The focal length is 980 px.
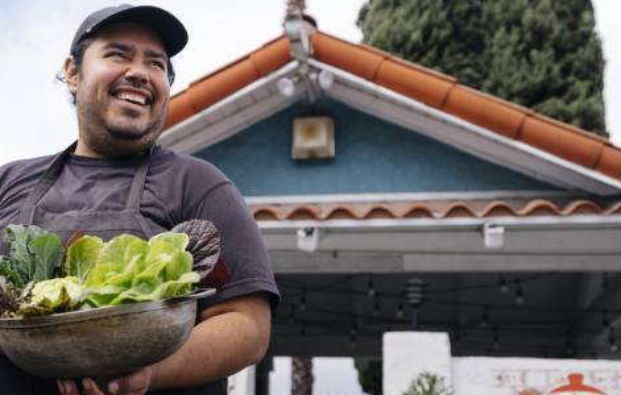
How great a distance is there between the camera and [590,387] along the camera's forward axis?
6502 mm

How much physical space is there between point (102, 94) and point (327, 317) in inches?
434

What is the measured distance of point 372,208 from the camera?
759 centimetres

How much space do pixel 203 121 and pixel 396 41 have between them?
15.4 m

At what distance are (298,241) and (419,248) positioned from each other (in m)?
1.09

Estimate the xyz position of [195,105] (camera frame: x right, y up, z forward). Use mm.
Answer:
(-1021, 818, 8718)

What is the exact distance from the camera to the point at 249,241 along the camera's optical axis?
1.87 meters

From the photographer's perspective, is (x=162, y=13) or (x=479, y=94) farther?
(x=479, y=94)

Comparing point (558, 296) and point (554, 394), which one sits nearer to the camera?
point (554, 394)

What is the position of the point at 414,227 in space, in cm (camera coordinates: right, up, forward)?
(80, -23, 770)

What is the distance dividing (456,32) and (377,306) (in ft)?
43.3

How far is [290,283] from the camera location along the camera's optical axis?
10.9m

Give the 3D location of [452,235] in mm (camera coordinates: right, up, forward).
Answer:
(1135, -304, 8051)

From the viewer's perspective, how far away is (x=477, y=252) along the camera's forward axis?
26.9 feet

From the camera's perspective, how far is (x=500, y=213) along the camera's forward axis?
7.47 m

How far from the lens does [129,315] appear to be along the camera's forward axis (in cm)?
143

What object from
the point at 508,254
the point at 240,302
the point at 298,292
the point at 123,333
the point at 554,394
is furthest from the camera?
the point at 298,292

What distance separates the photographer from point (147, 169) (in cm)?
200

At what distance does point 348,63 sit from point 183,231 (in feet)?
23.1

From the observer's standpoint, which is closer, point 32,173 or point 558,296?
point 32,173

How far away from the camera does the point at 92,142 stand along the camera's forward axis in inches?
79.8

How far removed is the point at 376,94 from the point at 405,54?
15.2 meters

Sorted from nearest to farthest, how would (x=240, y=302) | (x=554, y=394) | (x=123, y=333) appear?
(x=123, y=333) → (x=240, y=302) → (x=554, y=394)
